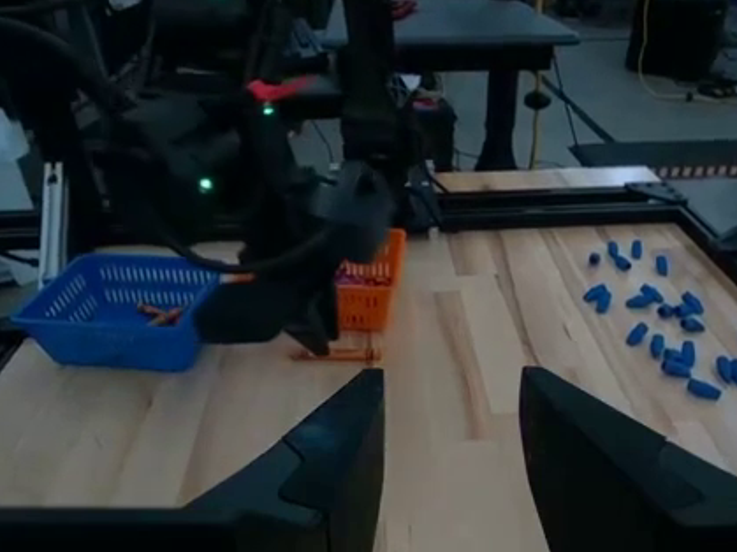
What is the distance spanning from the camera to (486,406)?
455 mm

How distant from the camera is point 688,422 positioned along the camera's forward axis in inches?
16.95

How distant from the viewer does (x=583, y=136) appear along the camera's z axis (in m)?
3.316

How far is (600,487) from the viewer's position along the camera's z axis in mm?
70

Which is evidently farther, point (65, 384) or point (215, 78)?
point (65, 384)

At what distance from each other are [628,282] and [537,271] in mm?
95

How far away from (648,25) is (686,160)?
179.8cm

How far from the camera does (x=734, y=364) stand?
0.468m

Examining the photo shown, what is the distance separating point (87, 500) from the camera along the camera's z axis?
15.58 inches

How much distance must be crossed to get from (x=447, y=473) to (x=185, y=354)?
0.805ft

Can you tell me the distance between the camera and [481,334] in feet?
1.748

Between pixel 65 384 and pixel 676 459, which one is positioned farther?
pixel 65 384

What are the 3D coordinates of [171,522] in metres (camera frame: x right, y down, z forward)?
(-0.012, 0.015, 0.036)

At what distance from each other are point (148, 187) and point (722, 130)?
12.505 feet

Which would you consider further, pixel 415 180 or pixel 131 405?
pixel 415 180

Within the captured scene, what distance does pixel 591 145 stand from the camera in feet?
10.493

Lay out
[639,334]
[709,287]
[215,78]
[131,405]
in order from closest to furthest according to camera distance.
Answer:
[215,78], [131,405], [639,334], [709,287]

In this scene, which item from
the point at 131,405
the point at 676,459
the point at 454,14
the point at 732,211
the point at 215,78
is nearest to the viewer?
the point at 676,459

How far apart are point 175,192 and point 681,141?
11.543ft

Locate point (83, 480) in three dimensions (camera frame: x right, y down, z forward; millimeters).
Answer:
(-203, 146, 411)

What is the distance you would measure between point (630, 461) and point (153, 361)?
48.9 centimetres

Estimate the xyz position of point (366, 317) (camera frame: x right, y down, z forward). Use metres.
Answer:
(-0.001, 0.038, 0.531)

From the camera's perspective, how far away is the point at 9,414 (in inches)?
18.57
